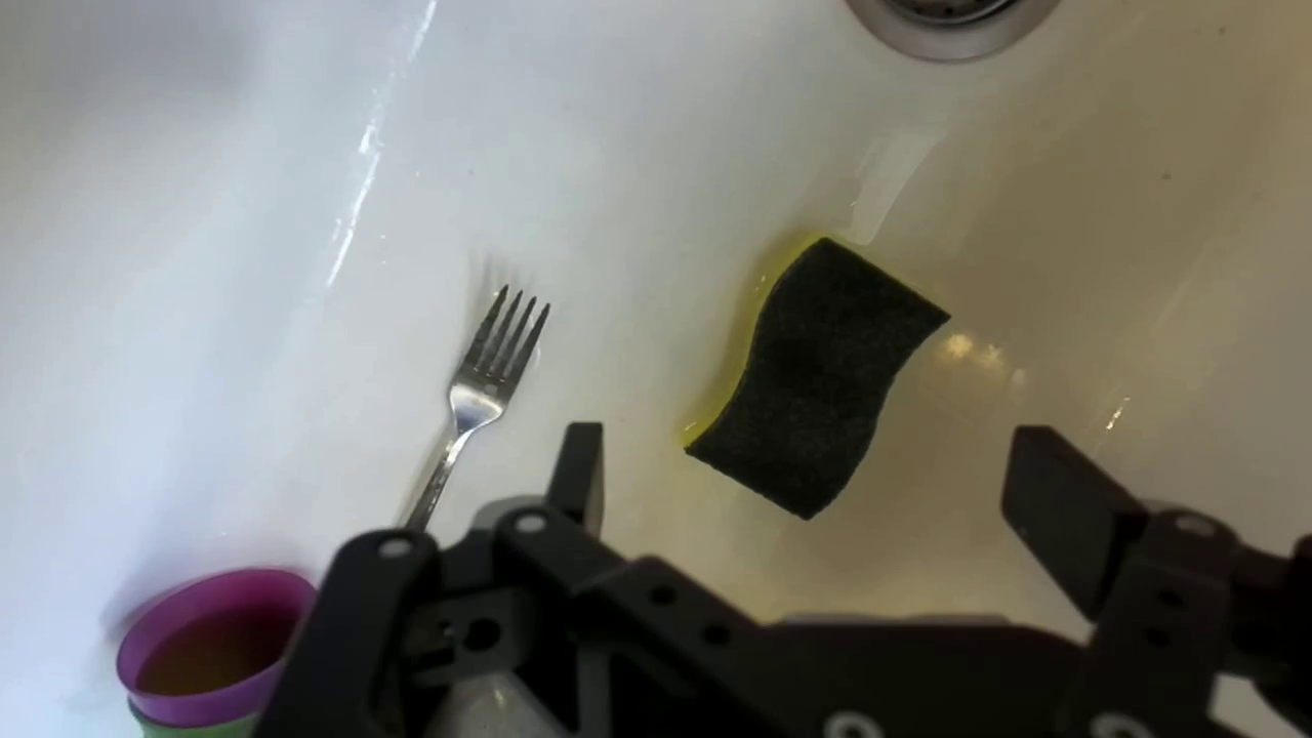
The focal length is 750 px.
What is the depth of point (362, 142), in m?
0.31
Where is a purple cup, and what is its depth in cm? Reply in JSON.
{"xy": [220, 656], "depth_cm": 34.0}
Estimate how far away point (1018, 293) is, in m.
0.35
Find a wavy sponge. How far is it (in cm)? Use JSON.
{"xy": [820, 379], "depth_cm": 33.6}
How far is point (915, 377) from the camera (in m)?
0.36
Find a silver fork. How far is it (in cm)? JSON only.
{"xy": [477, 399], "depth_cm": 34.3}
